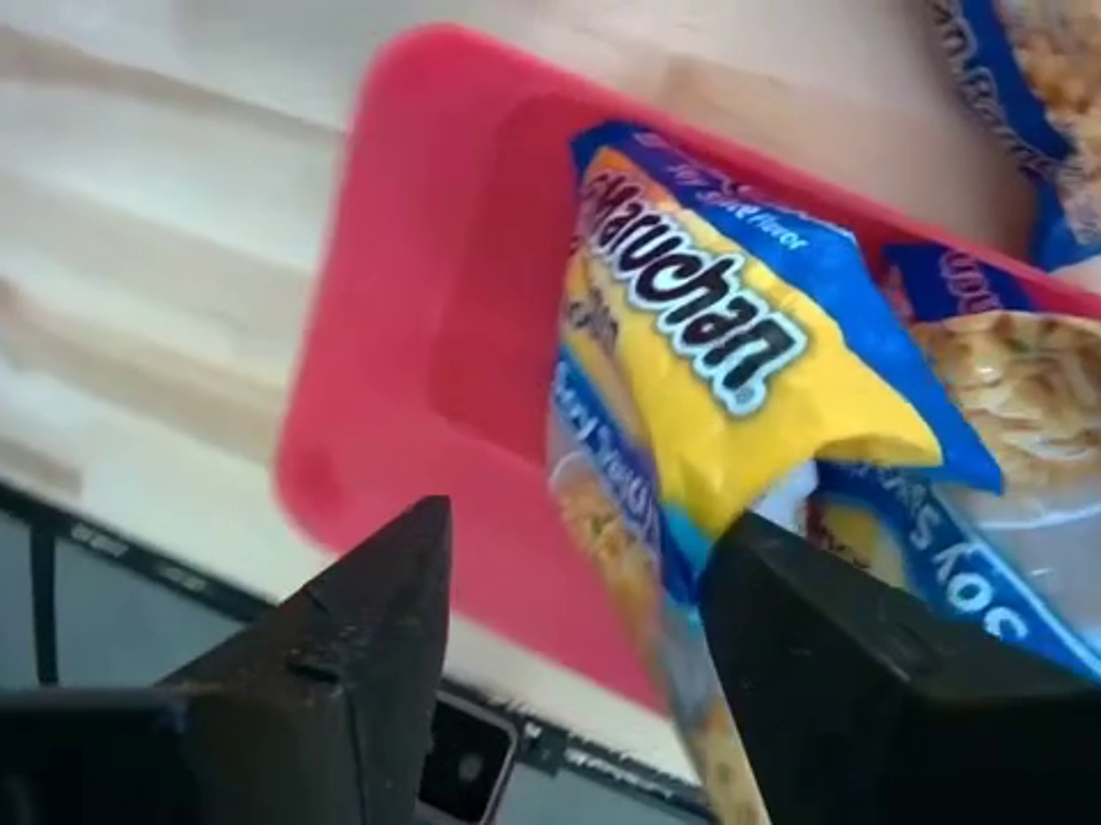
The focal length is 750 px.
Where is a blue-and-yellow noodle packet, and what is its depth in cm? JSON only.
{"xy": [744, 370], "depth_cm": 10.3}
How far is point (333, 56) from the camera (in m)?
0.210
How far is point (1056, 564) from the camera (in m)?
0.121
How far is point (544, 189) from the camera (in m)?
0.207
